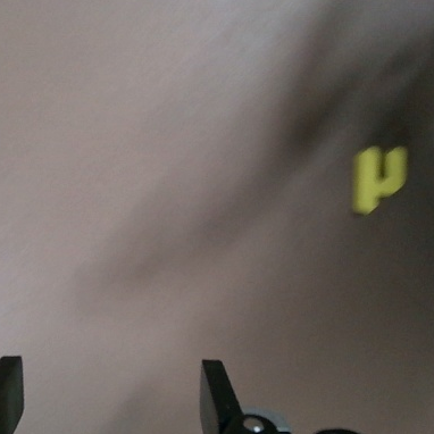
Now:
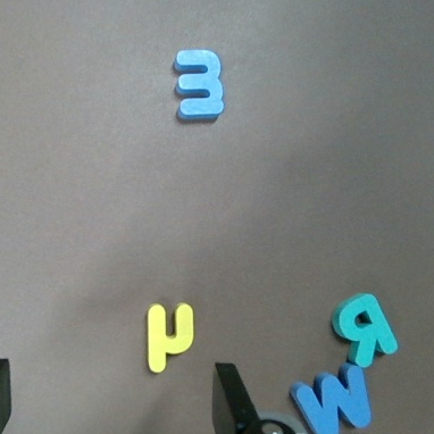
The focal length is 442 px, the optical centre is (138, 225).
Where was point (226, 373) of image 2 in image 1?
on the gripper
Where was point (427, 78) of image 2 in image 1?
out of view
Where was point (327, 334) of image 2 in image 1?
out of view
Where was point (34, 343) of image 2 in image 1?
[245, 188]
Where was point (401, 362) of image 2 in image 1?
out of view
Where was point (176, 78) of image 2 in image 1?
out of view
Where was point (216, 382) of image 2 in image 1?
on the gripper
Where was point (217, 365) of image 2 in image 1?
on the gripper
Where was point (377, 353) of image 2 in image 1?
out of view
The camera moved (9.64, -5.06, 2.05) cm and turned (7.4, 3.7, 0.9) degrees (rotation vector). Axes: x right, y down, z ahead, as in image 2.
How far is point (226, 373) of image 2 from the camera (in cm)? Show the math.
Match in image 1: it moves with the camera, so can't triangulate
Depth ~ 14.4 cm
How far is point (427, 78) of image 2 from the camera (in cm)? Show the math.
Match in image 1: out of view, so can't triangulate
Depth ~ 25.7 cm
